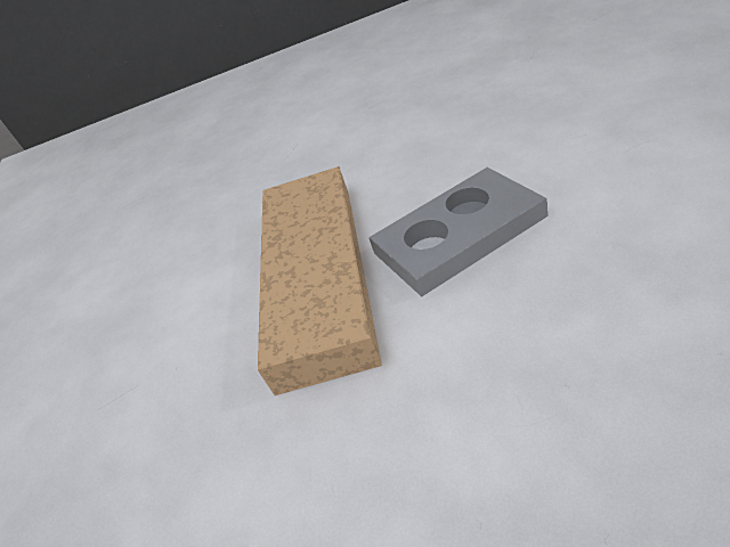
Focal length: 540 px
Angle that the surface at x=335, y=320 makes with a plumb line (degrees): 90
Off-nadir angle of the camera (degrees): 49
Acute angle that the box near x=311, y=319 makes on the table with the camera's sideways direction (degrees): 82
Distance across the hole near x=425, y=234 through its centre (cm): 2.4
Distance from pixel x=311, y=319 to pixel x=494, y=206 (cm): 11.8
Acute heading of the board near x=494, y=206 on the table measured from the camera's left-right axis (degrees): 30
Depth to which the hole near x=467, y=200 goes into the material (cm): 1.0
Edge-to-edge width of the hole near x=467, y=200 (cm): 2.4
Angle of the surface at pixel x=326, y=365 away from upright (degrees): 0
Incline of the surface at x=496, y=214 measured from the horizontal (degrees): 0
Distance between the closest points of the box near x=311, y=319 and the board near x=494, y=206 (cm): 0.8
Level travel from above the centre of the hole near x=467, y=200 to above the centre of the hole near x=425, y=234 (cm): 3.3
